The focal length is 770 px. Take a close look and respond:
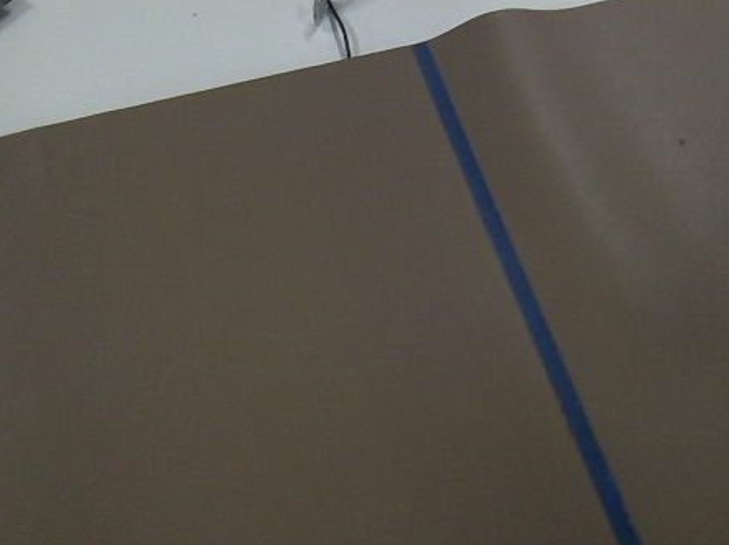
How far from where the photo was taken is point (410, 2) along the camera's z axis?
641 mm

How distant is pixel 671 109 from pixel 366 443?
0.263 metres

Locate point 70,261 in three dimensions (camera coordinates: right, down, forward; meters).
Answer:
(-0.155, -0.005, 0.420)

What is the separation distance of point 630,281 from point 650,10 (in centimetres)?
19.5

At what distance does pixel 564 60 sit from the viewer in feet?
1.526

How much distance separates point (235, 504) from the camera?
35.1 cm

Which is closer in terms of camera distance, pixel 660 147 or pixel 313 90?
pixel 660 147

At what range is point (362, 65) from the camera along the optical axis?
472 mm

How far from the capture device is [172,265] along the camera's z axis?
0.415 m

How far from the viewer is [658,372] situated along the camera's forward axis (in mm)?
366

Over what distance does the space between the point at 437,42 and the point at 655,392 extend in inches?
9.79

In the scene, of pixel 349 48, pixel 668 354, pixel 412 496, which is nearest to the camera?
pixel 412 496

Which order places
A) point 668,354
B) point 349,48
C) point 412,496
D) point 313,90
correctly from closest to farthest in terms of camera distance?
point 412,496 < point 668,354 < point 313,90 < point 349,48

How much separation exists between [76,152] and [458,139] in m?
0.217

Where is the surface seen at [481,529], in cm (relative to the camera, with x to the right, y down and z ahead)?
(5.3, 11.6, 33.7)

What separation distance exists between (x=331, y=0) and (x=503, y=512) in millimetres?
461

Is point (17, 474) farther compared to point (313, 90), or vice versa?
point (313, 90)

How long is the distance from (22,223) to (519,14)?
1.038 ft

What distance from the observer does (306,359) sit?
38.3 cm

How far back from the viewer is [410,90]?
461 mm

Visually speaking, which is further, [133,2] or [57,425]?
[133,2]

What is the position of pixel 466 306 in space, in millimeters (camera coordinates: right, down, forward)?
(53, 17, 391)

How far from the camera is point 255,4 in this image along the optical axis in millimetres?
647
